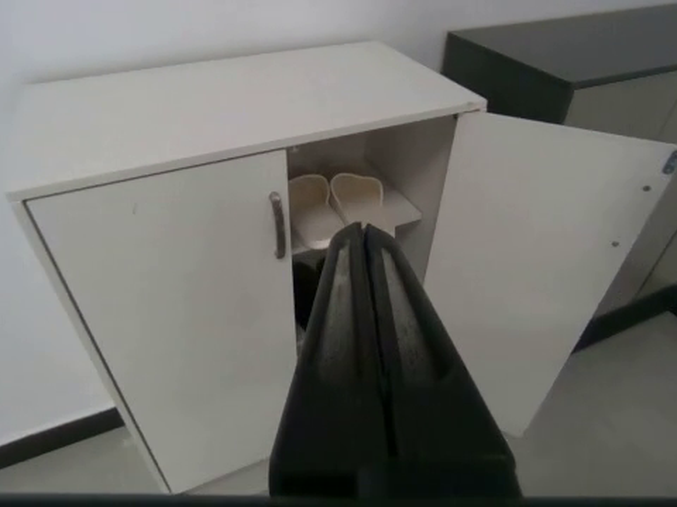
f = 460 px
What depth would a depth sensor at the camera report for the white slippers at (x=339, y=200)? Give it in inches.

approx. 25.0 inches

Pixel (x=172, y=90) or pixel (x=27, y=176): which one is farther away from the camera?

pixel (x=172, y=90)

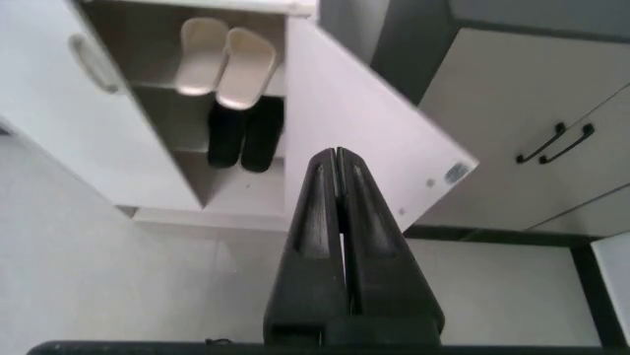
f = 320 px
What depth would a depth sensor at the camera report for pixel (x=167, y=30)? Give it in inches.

approx. 23.2 inches

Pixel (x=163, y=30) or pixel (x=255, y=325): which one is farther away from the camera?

pixel (x=255, y=325)

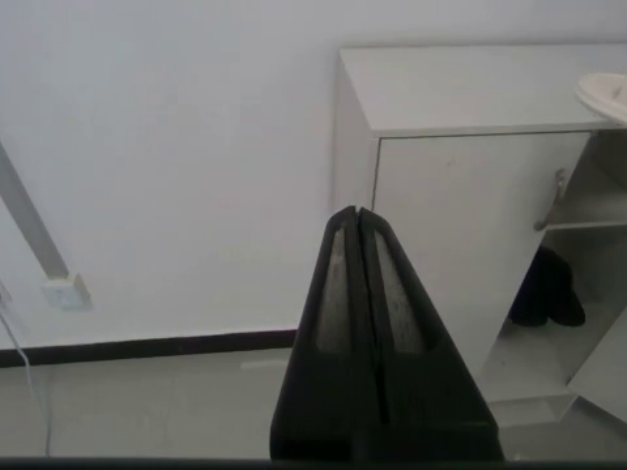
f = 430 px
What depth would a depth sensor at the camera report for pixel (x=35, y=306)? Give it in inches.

approx. 34.4 inches

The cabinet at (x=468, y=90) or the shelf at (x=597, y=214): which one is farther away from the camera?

the shelf

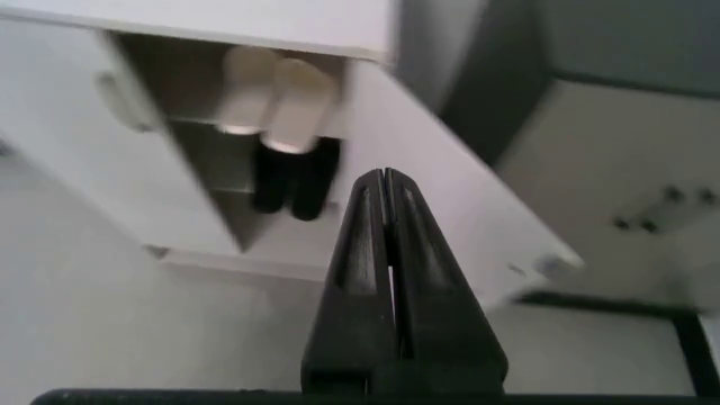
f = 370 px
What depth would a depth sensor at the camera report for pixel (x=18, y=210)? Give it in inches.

approx. 40.0 inches

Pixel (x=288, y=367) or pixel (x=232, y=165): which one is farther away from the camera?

pixel (x=288, y=367)

